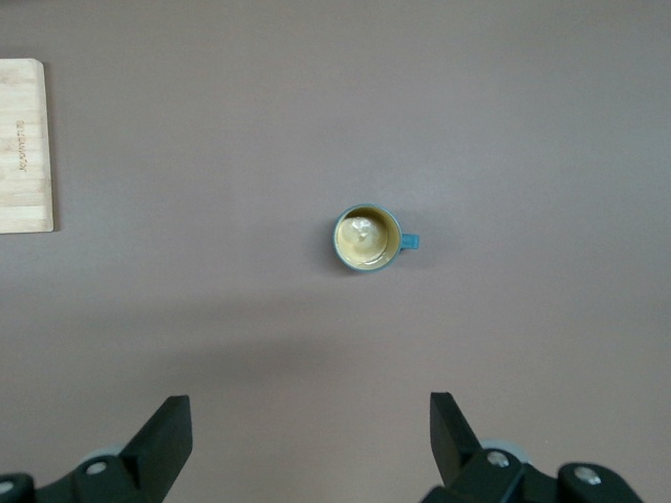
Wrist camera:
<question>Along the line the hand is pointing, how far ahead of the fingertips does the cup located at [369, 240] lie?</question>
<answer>414 mm</answer>
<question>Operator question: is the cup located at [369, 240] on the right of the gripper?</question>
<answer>Yes</answer>
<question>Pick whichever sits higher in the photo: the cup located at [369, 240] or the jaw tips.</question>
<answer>The cup located at [369, 240]</answer>
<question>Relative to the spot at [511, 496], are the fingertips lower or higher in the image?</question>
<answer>Higher</answer>
